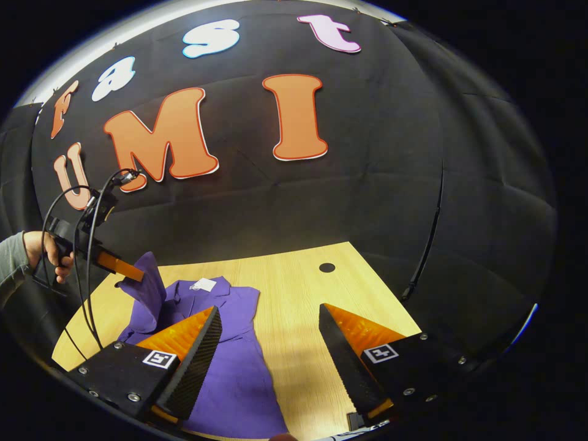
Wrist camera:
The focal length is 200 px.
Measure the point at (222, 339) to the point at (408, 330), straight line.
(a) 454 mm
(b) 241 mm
a
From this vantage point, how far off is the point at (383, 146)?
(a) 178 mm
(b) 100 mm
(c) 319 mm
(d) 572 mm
d
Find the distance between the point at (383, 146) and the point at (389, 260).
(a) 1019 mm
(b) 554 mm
b
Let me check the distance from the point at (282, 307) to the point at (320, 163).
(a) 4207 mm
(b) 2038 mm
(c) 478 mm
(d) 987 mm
c
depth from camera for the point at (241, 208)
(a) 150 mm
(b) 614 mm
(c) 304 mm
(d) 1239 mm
b
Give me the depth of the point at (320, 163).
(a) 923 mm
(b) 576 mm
b
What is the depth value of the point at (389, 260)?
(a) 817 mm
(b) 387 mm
a
